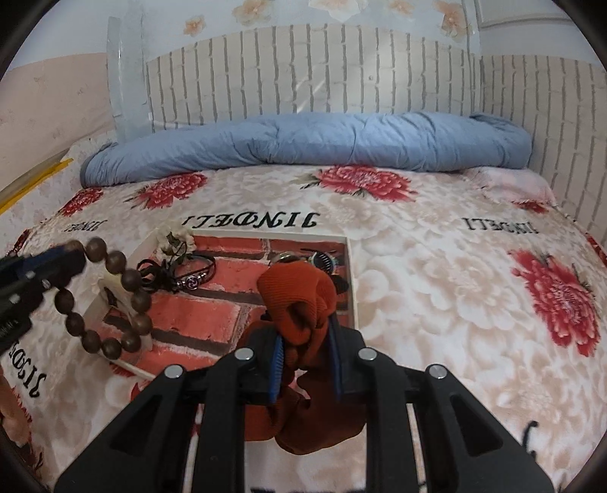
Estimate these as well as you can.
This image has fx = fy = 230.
- Which is farther from the spot the photo was taken from, pixel (217, 215) or pixel (373, 134)?
- pixel (373, 134)
- Need depth of pixel (367, 373) from the camera.
- roughly 2.8 inches
- Is pixel (258, 204) more in the foreground than pixel (181, 258)?
- nope
- pixel (357, 298) further from lens than pixel (351, 94)
- nope
